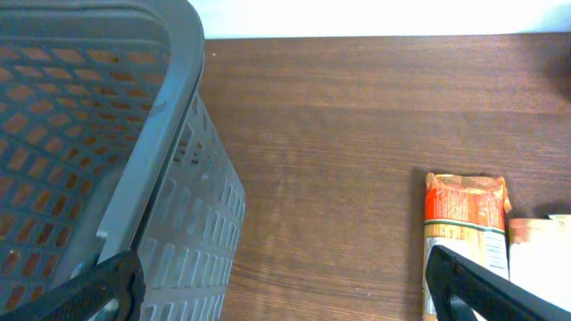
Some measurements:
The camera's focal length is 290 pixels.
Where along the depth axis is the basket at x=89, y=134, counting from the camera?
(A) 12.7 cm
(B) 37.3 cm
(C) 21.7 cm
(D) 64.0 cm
(B)
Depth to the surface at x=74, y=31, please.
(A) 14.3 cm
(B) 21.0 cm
(B)
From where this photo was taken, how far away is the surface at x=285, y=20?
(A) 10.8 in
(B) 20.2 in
(B)
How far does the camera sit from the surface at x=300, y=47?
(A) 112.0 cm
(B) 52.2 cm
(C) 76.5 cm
(B)
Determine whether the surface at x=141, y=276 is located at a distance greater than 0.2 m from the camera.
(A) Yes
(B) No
(B)
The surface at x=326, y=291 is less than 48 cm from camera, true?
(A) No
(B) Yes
(B)
